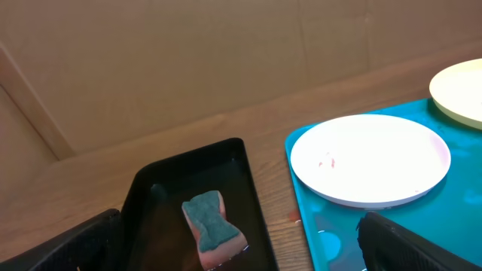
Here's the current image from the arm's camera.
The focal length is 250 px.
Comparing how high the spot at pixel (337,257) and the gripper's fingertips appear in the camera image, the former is lower.
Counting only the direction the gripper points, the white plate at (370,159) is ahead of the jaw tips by 215 mm.
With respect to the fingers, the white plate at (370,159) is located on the right.
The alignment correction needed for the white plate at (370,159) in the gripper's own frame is 176 mm to the right and 102 mm down.
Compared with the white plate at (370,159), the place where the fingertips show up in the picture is lower.
